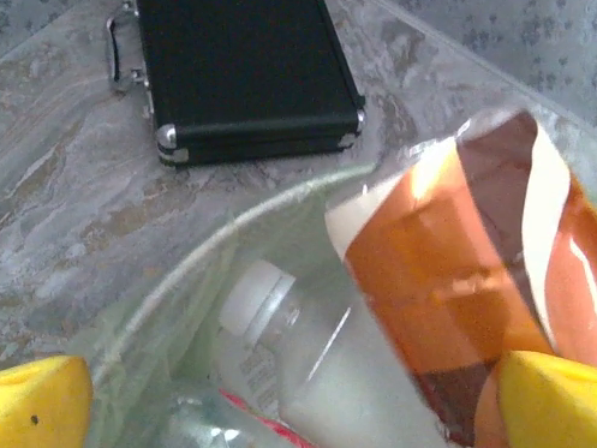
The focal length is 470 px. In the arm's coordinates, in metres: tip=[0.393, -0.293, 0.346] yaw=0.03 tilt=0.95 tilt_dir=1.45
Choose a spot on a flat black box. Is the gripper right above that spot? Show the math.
Flat black box: pixel (233, 35)
Where the gripper would land: (210, 433)
Error right in the picture ≈ -0.008 m, ignoring height (the point only appears right of the landing spot because of the viewpoint)
Error up in the picture ≈ 0.361 m
Picture right, in the arm's axes = (cos(yaw), sin(yaw)) = (cos(0.03), sin(0.03)) = (1.000, 0.030)
Picture up, in the arm's axes = (-sin(yaw), cos(yaw)) = (-0.030, 1.000)
Move = error right × picture right + error up × picture up = -0.008 × (1.000, 0.030) + 0.361 × (-0.030, 1.000) = (-0.019, 0.361) m
Target = tip + move = (0.393, -0.293) + (-0.019, 0.361) = (0.374, 0.068) m
Distance to move = √((-0.019)² + 0.361²) = 0.361 m
Lined up (within 0.02 m)? 0.361 ≥ 0.02, so no
